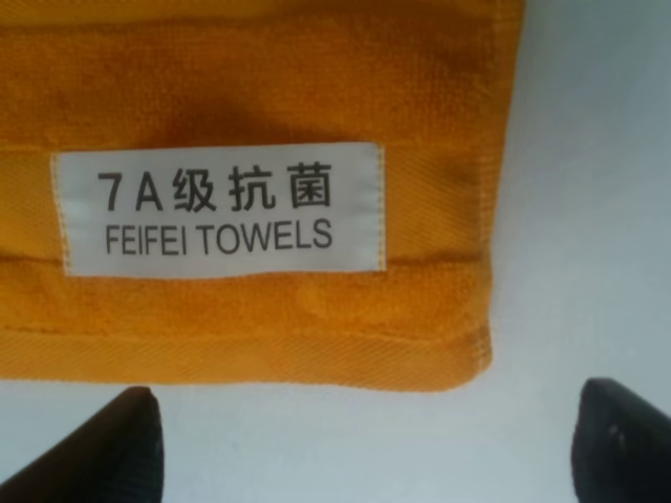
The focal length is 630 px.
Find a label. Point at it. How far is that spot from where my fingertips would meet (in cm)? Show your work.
Where the fingertips would meet: at (359, 411), depth: about 12.4 cm
Label: at (221, 210), depth: about 14.8 cm
Forward = object depth - fingertip depth = 14.8 - 12.4 = 2.4 cm
Right of the fingertips: about -3.1 cm
Down from the fingertips: about -4.1 cm
Total distance = sqrt(forward^2 + right^2 + down^2) = sqrt(2.4^2 + (-3.1)^2 + (-4.1)^2) = 5.7 cm
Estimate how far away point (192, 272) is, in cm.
15.2
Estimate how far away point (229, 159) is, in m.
0.146
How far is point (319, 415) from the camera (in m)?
0.178
